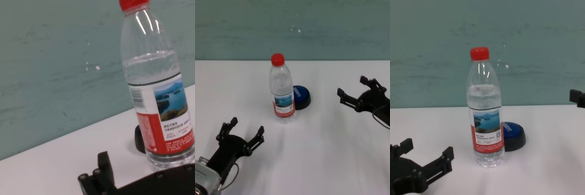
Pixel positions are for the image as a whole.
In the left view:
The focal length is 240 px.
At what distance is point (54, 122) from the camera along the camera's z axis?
548 millimetres

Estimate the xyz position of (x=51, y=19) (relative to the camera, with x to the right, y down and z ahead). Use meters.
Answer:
(-0.096, -0.163, 0.518)

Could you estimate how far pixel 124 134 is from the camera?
1.556 feet

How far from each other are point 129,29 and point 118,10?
316 millimetres

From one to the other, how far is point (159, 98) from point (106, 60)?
1.045 feet

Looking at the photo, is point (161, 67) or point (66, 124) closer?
point (161, 67)

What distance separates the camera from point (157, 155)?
0.29 metres

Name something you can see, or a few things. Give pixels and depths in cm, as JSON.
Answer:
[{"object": "bottle", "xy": [157, 89], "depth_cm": 26.8}]

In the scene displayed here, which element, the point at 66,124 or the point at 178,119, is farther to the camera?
the point at 66,124

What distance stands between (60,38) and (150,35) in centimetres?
30.3

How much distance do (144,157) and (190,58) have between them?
0.39m

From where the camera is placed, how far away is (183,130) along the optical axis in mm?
281

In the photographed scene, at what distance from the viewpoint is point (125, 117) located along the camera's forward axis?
0.56 meters

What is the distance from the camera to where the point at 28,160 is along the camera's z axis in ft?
1.56

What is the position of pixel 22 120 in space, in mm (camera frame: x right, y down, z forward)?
(-160, 49, 524)

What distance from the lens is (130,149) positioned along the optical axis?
0.41 metres

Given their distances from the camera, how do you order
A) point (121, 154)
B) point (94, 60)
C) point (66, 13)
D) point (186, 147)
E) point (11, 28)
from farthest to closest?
point (94, 60) → point (66, 13) → point (11, 28) → point (121, 154) → point (186, 147)

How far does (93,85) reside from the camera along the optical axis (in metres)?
0.57
